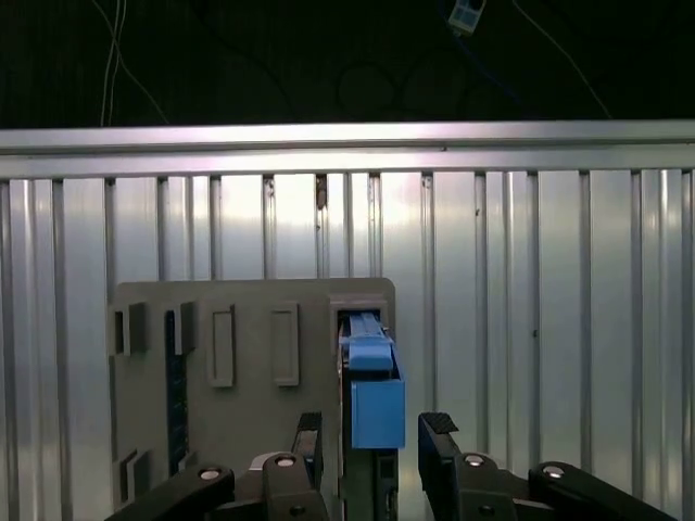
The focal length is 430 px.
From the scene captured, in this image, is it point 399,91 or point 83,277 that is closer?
point 83,277

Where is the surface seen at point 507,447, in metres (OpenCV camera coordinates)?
(0.126, 0.141, 0.330)

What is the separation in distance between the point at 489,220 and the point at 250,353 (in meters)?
0.205

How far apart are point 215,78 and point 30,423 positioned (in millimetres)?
1008

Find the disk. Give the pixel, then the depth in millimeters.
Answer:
[375, 396], 166 millimeters

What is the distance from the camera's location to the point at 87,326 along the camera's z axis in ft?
1.070

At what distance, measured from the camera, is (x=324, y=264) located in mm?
329

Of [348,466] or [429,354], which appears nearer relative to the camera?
[348,466]

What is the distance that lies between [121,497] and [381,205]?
279mm

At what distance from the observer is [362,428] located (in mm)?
165

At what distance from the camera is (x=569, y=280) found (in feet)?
1.081

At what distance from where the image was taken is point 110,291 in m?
0.327

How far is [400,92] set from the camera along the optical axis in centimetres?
112.4

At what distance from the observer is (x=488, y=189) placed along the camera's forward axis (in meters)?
0.328

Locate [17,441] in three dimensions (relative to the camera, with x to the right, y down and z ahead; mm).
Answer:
(-251, 135, 327)

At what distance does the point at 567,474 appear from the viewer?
0.107m

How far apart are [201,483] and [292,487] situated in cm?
2.2

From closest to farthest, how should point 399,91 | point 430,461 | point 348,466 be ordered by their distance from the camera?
1. point 430,461
2. point 348,466
3. point 399,91
